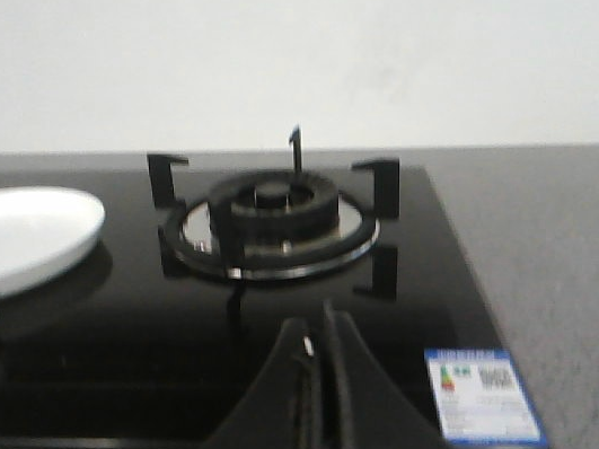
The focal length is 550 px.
[INFO] the point at (320, 126)–the point at (199, 149) distance (centimeters): 16.6
[INFO] farther of the point at (153, 165) and the point at (320, 126): point at (320, 126)
[INFO] depth of the point at (422, 73) (centimeters): 68.2
